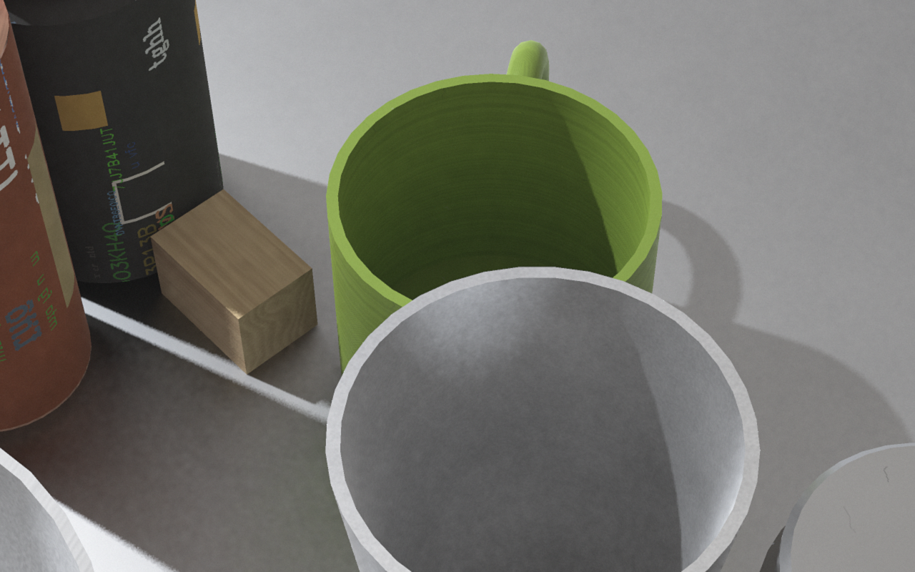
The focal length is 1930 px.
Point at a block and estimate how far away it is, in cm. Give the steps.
Pixel: (235, 280)
Edge pixels: (174, 221), (297, 338)
Apparent span = sqrt((297 - 174)^2 + (338 - 221)^2) = 170 px
True span: about 4.8 cm
Depth = focal length * true span / apparent span = 1930 * 4.8 / 170 = 54.5 cm
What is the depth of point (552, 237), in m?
0.556
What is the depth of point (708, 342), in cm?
41.1
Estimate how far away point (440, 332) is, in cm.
42.6
